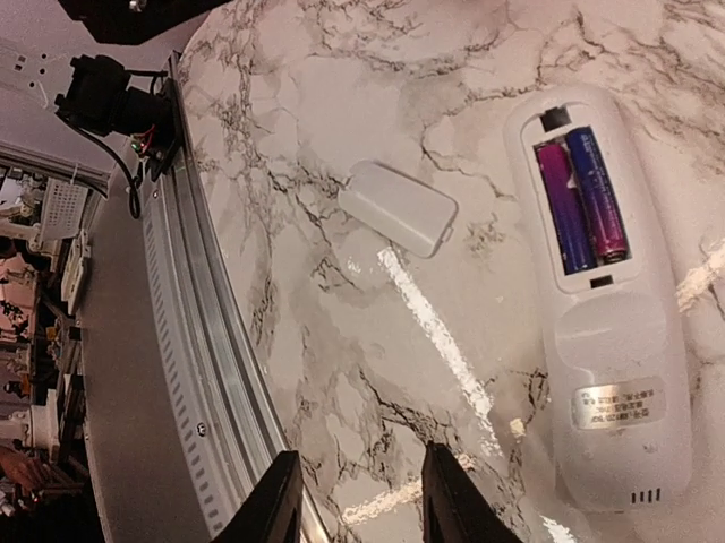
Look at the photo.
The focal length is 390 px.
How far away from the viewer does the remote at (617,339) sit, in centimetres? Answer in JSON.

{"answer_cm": 8.9}

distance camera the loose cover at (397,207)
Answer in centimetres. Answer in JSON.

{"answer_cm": 17.0}

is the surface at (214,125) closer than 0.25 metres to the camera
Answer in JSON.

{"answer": false}

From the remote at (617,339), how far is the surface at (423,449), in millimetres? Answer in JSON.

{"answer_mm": 89}

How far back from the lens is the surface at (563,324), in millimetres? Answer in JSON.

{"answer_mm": 101}

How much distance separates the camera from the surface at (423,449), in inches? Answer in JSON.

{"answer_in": 5.7}

